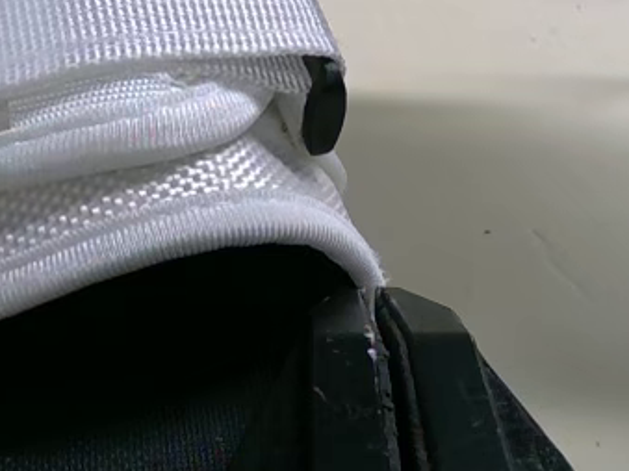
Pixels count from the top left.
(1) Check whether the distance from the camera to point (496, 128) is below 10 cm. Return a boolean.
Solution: False
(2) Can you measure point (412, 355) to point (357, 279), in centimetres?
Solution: 1.8 cm
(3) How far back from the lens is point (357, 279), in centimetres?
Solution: 8.9 cm
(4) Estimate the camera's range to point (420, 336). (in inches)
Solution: 2.9 in
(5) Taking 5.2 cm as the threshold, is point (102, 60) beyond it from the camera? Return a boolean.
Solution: True
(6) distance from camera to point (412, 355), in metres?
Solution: 0.073 m
